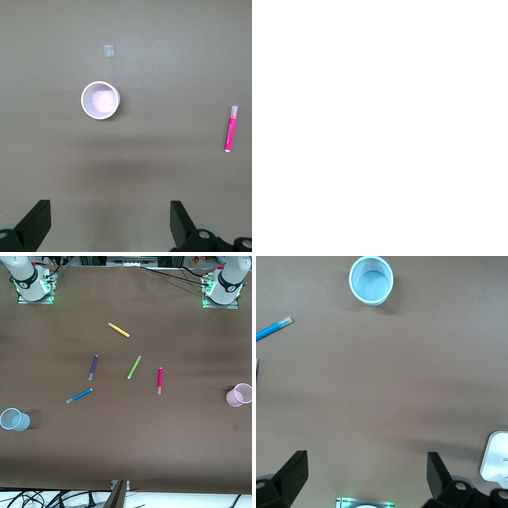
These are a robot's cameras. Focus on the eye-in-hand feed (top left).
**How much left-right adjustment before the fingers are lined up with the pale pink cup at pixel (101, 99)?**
I'd say 55 mm to the left.

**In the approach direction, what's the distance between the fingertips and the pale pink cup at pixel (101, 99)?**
Still 421 mm.

